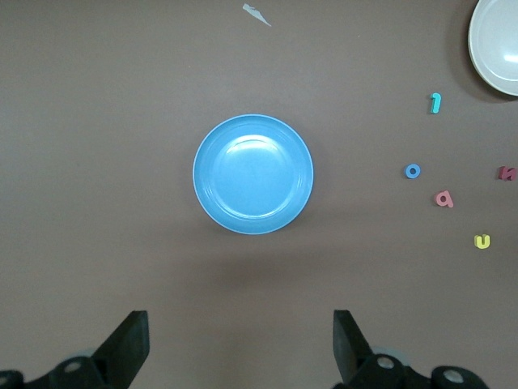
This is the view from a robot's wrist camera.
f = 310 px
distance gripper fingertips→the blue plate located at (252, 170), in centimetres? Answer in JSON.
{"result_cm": 38.3}
